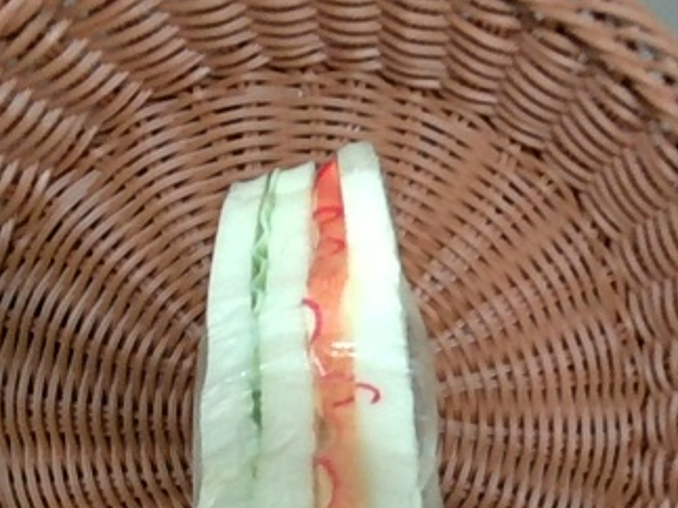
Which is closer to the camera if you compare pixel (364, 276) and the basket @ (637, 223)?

It looks like pixel (364, 276) is nearer.

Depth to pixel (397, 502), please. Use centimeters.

Somewhere near 15.7 cm.

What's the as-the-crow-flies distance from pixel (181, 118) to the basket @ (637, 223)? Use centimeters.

About 14.4 cm.

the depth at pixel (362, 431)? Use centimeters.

Approximately 16.3 cm.

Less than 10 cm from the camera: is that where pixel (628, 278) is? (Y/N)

N

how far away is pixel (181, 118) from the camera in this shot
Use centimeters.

I'd estimate 26.4 cm.

